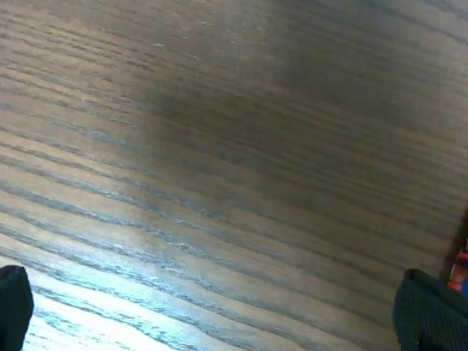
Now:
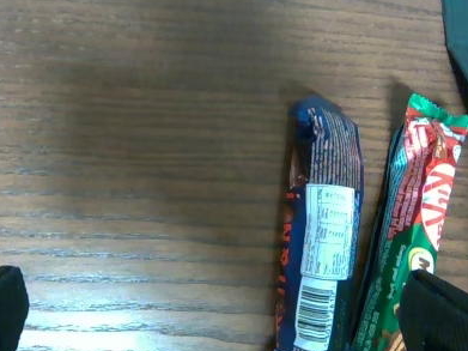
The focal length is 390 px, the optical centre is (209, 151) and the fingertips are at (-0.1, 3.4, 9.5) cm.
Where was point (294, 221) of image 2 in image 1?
[466, 283]
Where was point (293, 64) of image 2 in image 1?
out of view
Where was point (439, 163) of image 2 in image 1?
out of view
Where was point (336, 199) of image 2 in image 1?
out of view
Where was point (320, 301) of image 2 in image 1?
out of view
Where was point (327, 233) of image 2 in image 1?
out of view
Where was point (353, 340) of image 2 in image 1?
out of view
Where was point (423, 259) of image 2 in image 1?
out of view
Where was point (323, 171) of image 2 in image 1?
out of view
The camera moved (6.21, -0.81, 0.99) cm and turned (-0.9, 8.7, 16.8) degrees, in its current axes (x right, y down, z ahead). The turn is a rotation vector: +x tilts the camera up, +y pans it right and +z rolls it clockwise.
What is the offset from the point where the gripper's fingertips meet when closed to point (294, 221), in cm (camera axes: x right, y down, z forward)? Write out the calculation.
In image 1: (466, 283)
Lens distortion: small
Corrected for the turn = (466, 283) rotated by (0.9, -8.7, -16.8) degrees = (411, 201)
Parallax in x = 411 - 294 = 117 px
Pixels from centre = 411 - 209 = 202 px
Depth = (focal length * move right - pixels from centre * move ahead) / parallax = (390 * 6.21 - 202 * 0.99) / 117 = (2421.9 - 199.98) / 117 = 2221.92 / 117 = 19.0 cm
Right of the camera = (x - centre x) * depth / focal length = (294 - 209) * 19.0 / 390 = 4.1 cm
Down from the camera = (y - centre y) * depth / focal length = (221 - 151) * 19.0 / 390 = 3.4 cm
From the fingertips = (right, down, depth) - fingertips = (4.1, 3.4, 19.0) - (-0.1, 3.4, 9.5) = (4.2, 0.0, 9.5) cm
Would closing now pinch that exact spot? no
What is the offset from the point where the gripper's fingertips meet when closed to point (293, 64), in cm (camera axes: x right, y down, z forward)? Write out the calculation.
In image 1: out of view, so can't triangulate
Depth by eye: about 21.0 cm
Right of the camera = (x - centre x) * depth / focal length = (293 - 209) * 21.0 / 390 = 4.5 cm
Down from the camera = (y - centre y) * depth / focal length = (64 - 151) * 21.0 / 390 = -4.7 cm
From the fingertips = (right, down, depth) - fingertips = (4.5, -4.7, 21.0) - (-0.1, 3.4, 9.5) = (4.6, -8.1, 11.5) cm
Would closing now pinch that exact spot? no
